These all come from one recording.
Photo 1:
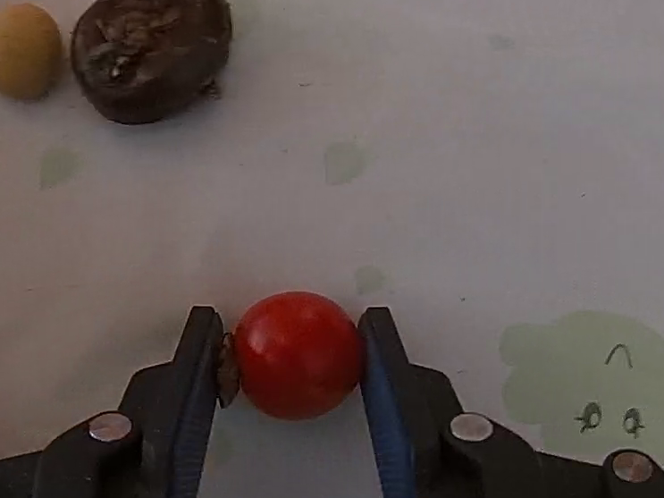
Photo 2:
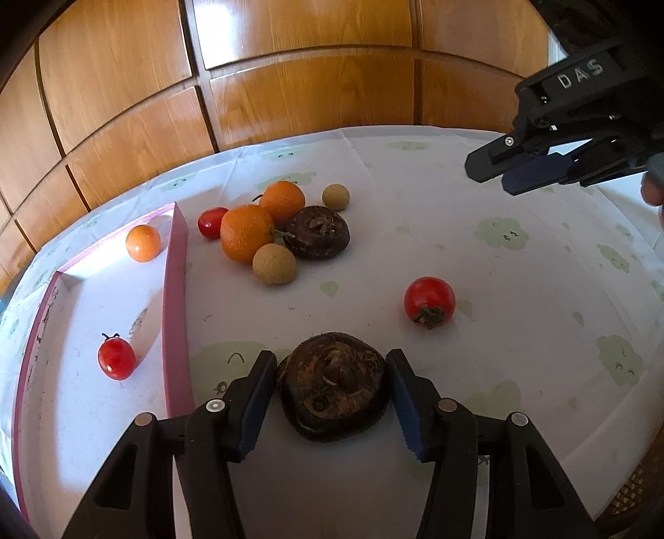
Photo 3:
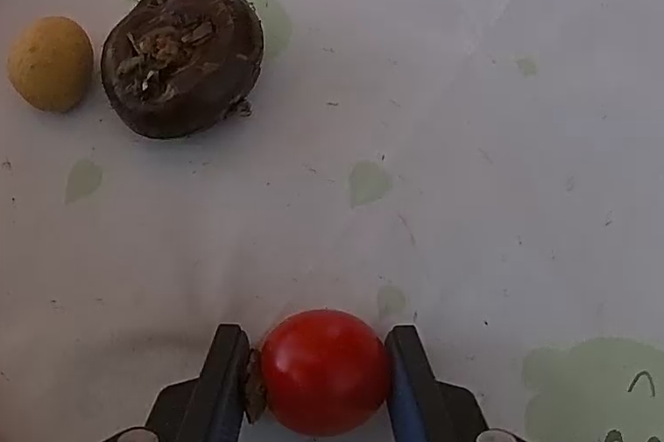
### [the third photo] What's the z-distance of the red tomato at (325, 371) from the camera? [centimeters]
It's about 10.3 cm away.

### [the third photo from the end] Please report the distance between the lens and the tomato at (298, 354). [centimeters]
10.4 cm.

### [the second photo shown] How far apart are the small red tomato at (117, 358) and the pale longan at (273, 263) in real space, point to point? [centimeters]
The distance is about 11.4 cm.

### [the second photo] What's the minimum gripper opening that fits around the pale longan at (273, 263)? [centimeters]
Somewhere near 2.8 cm.

